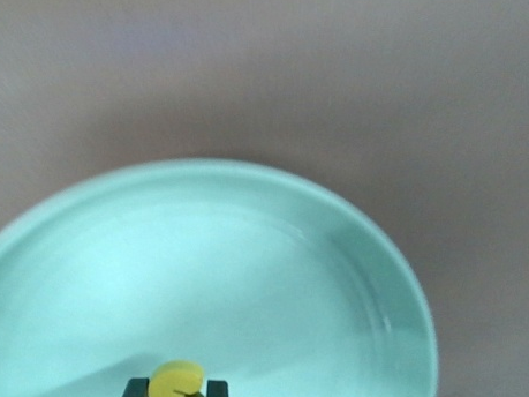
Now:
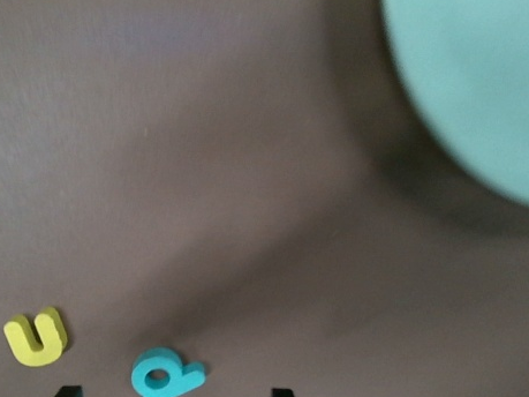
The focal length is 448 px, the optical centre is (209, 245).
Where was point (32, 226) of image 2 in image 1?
out of view
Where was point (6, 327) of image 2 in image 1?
out of view
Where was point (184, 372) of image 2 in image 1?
out of view
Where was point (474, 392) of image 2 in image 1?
out of view
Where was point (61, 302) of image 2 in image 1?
out of view
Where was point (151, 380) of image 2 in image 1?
out of view
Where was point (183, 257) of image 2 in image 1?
out of view
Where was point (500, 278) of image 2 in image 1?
out of view
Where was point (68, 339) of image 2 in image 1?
out of view
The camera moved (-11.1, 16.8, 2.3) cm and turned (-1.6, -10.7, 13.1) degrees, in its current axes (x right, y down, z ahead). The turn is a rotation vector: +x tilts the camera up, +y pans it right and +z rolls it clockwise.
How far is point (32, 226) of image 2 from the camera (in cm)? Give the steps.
Match in image 1: out of view, so can't triangulate
Estimated depth ~ 19.4 cm
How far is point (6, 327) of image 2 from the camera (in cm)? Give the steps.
Match in image 1: out of view, so can't triangulate
Estimated depth ~ 19.7 cm
